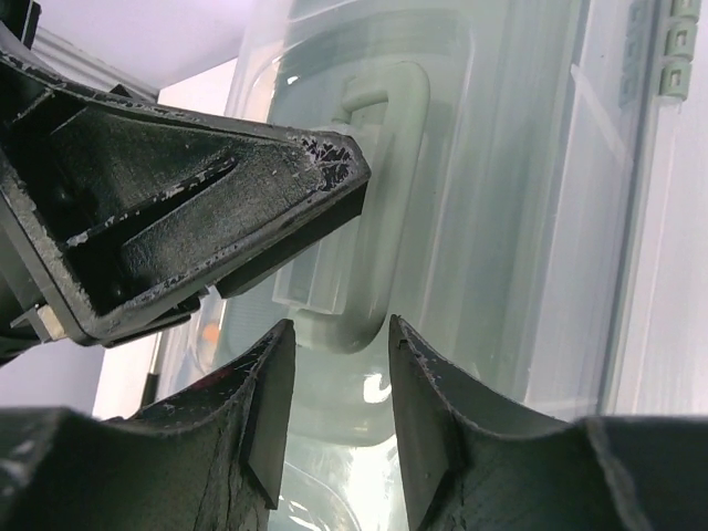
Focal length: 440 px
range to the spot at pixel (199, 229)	4.4 inches
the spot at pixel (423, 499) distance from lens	3.2 inches
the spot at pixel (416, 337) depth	4.9 inches
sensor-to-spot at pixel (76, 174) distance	4.5 inches
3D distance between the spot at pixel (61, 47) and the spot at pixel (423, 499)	35.4 inches
